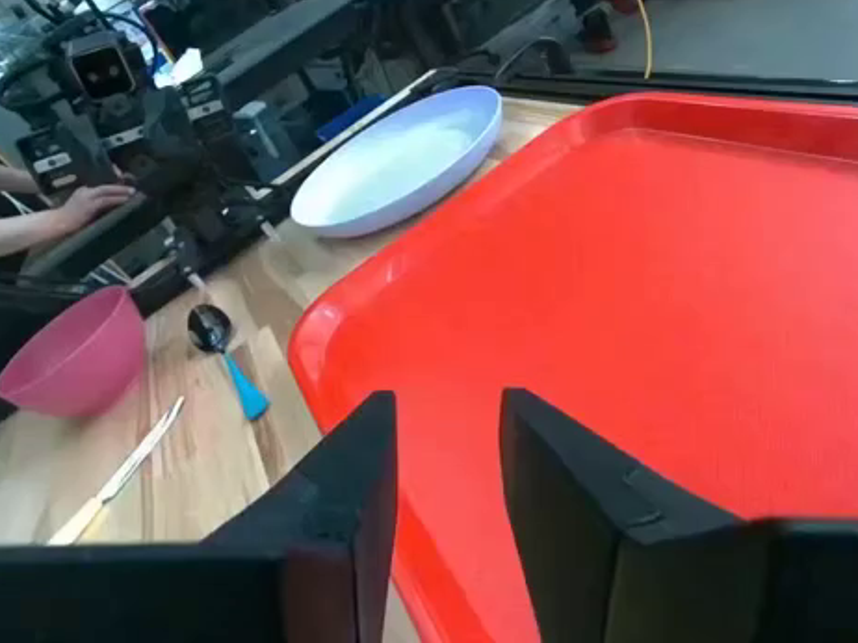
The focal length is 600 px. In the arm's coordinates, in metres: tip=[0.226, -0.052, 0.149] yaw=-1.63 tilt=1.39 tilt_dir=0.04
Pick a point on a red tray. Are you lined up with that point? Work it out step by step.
Red tray: pixel (697, 272)
Spot straight below the gripper: below the image
Offset right in the image ≈ 0.097 m
Offset up in the image ≈ 0.212 m
Image right, in the arm's axes = (cos(yaw), sin(yaw)) = (cos(-1.63), sin(-1.63)) = (-0.059, -0.998)
Image up, in the arm's axes = (-sin(yaw), cos(yaw)) = (0.998, -0.059)
Move = offset right * image right + offset up * image up = 0.097 * (-0.059, -0.998) + 0.212 * (0.998, -0.059) = (0.206, -0.109) m
New position = tip + move = (0.226, -0.052) + (0.206, -0.109) = (0.432, -0.161) m
Length of the move = sqrt(0.206^2 + (-0.109)^2) = 0.233 m
Lined up (within 0.02 m)? 0.233 >= 0.02, so no
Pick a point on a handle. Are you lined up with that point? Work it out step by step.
Handle: pixel (255, 402)
Spot straight below the gripper: below the image
Offset right in the image ≈ -0.214 m
Offset up in the image ≈ 0.268 m
Image right, in the arm's axes = (cos(yaw), sin(yaw)) = (cos(-1.63), sin(-1.63)) = (-0.059, -0.998)
Image up, in the arm's axes = (-sin(yaw), cos(yaw)) = (0.998, -0.059)
Move = offset right * image right + offset up * image up = -0.214 * (-0.059, -0.998) + 0.268 * (0.998, -0.059) = (0.280, 0.198) m
New position = tip + move = (0.226, -0.052) + (0.280, 0.198) = (0.506, 0.146) m
Length of the move = sqrt(0.280^2 + 0.198^2) = 0.343 m
Lined up (within 0.02 m)? 0.343 >= 0.02, so no
